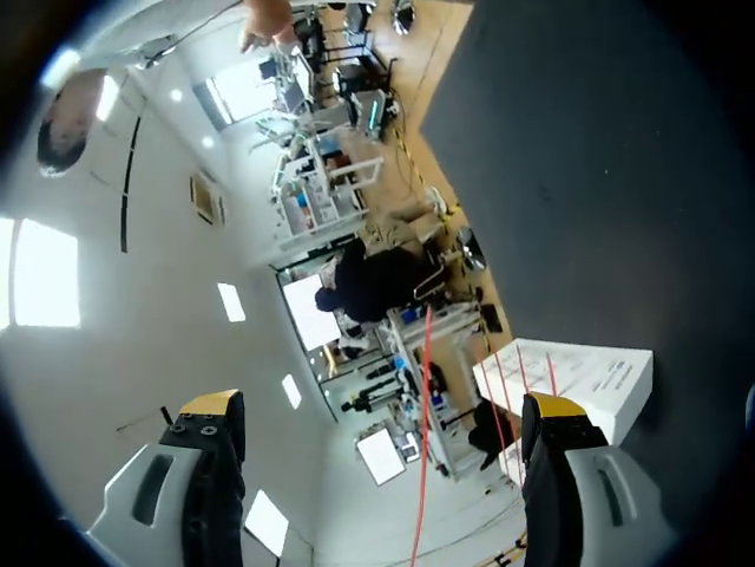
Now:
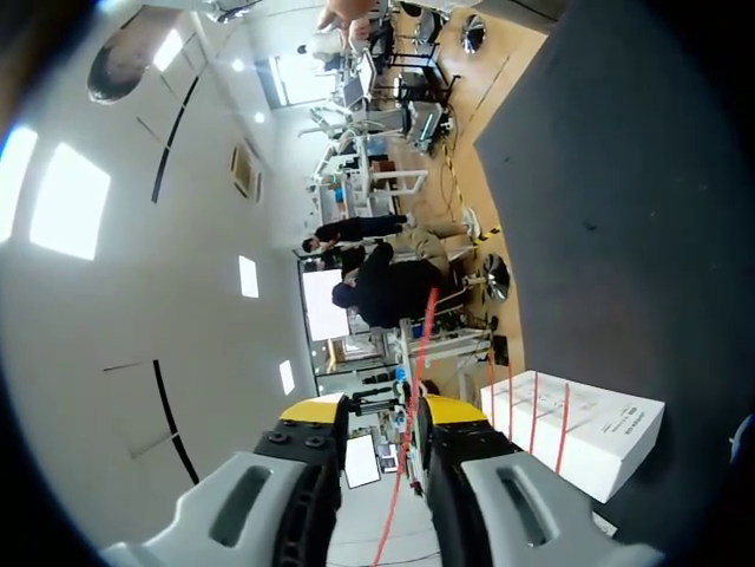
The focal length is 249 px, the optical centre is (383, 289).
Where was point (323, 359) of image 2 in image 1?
[323, 365]
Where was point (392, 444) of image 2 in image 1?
[408, 433]
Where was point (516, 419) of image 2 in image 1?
[510, 392]
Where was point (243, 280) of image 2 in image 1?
[227, 306]
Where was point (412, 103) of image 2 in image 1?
[354, 94]
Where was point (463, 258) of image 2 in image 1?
[434, 236]
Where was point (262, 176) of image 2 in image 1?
[223, 199]
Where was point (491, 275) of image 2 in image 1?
[466, 248]
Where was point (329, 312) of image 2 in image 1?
[317, 318]
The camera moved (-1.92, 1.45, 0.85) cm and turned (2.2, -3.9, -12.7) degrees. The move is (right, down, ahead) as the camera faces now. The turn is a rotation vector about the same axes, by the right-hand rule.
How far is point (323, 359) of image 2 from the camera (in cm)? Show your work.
In image 1: (323, 365)
Lens distortion: small
Without the rotation = (323, 365) rotated by (-2.2, 3.9, 12.7) degrees = (324, 361)
Shift in y = 361 − 359 = 2 px, too small to triangulate
Depth ≈ 579.6 cm
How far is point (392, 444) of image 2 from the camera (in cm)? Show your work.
In image 1: (408, 433)
Lens distortion: too large to triangulate
Depth ≈ 218.2 cm
